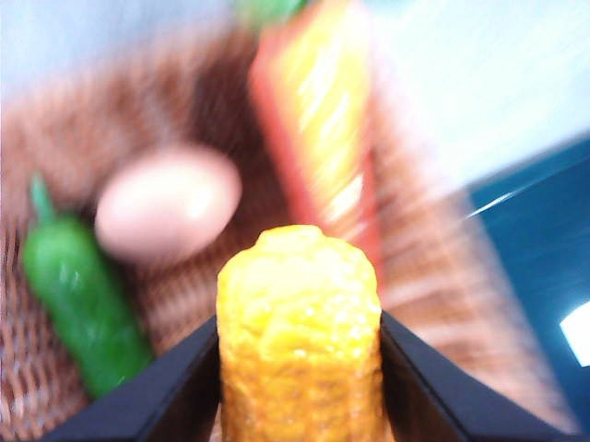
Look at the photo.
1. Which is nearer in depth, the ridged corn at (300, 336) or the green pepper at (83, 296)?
The ridged corn.
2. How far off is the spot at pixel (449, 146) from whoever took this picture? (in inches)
~9.1 inches.
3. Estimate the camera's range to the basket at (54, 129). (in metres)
~0.172 metres.
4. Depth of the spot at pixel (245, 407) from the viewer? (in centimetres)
~9.3 centimetres.
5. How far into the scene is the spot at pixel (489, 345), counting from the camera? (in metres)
~0.158 metres.
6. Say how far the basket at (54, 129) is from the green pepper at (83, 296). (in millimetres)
~69 millimetres.
